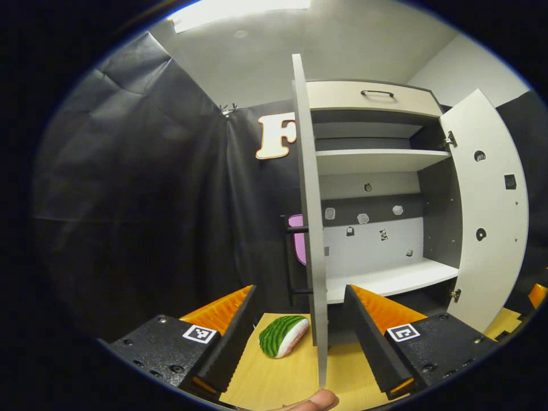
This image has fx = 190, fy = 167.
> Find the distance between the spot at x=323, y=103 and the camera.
21.7 cm.
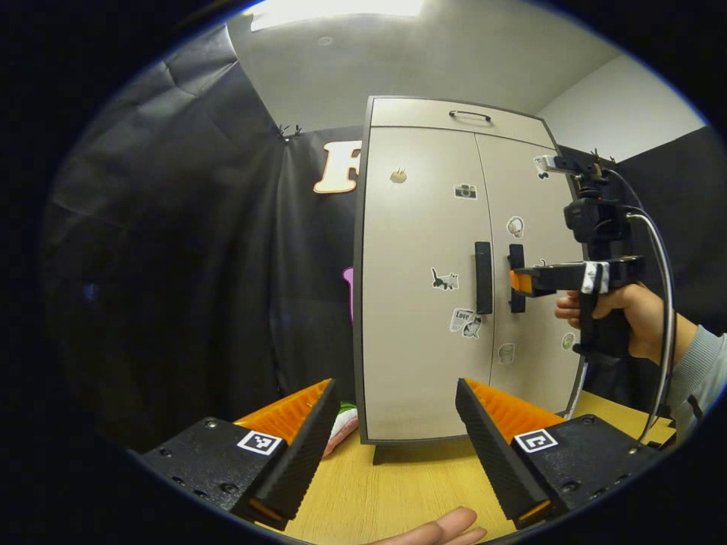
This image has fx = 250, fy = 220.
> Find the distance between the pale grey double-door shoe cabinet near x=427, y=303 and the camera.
40.3 cm.
